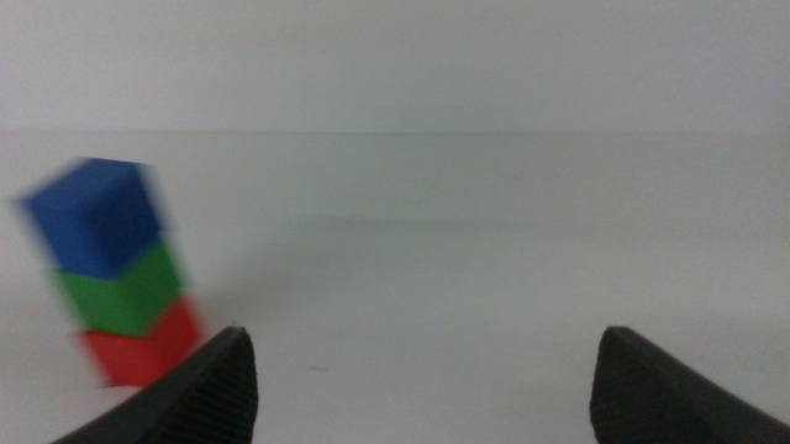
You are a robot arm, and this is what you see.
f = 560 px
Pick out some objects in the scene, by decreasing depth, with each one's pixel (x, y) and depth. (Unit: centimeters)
1. red cube: [140, 361]; 36.6 cm
2. green cube: [130, 304]; 34.0 cm
3. blue cube: [96, 218]; 30.9 cm

